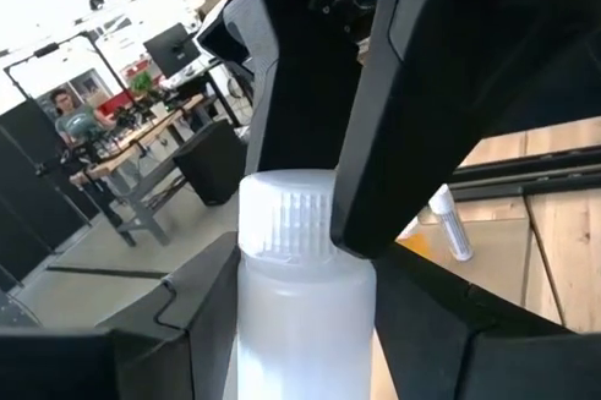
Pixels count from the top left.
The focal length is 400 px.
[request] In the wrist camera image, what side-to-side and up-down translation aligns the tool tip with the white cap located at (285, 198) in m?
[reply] 0.007 to the left; 0.023 up
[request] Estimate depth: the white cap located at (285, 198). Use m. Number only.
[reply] 0.085
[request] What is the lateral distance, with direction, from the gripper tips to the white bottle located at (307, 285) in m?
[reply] 0.003 to the left
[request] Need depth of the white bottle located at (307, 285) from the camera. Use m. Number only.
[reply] 0.084
